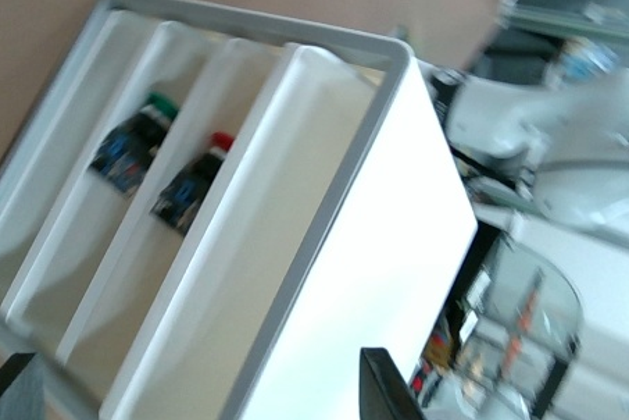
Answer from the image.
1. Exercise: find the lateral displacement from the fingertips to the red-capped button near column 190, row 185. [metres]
Left 0.02 metres.
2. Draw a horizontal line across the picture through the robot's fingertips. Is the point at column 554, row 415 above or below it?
Below.
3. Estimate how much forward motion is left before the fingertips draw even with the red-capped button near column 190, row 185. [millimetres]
215 millimetres.
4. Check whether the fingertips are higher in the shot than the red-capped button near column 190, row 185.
No.
